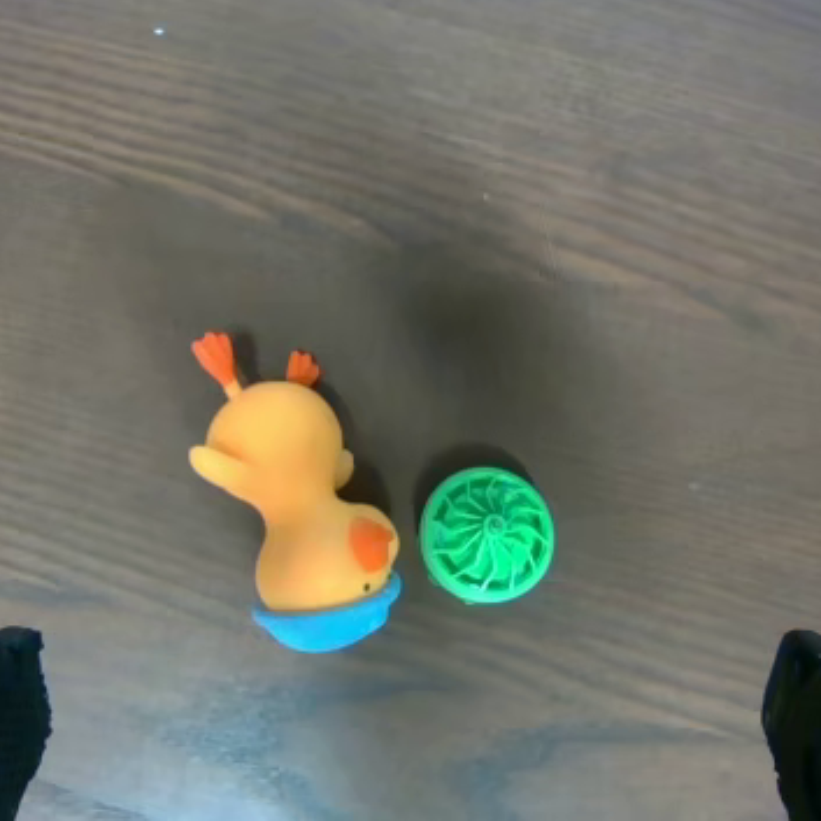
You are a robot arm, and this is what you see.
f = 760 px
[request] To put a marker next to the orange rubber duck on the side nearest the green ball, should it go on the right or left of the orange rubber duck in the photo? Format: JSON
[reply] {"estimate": "right"}
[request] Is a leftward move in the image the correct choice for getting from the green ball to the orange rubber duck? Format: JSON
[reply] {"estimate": "yes"}
